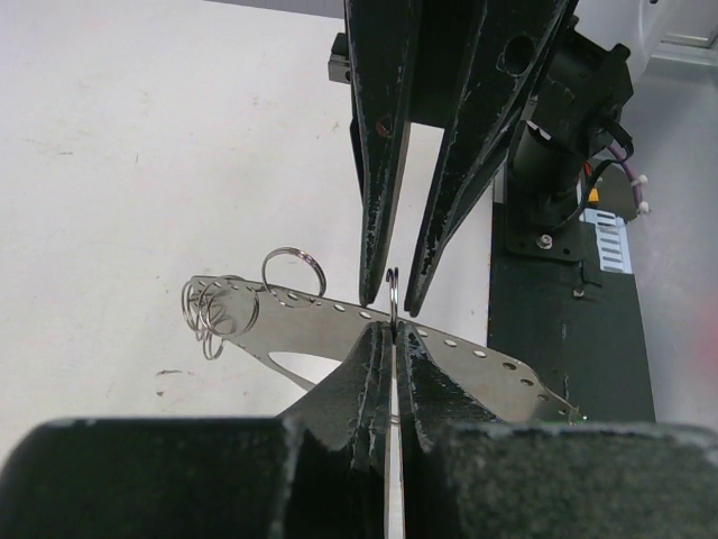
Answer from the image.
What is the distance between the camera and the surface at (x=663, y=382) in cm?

36 centimeters

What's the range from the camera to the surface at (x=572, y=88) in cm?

35 centimeters

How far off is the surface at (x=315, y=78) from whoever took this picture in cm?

56 centimeters

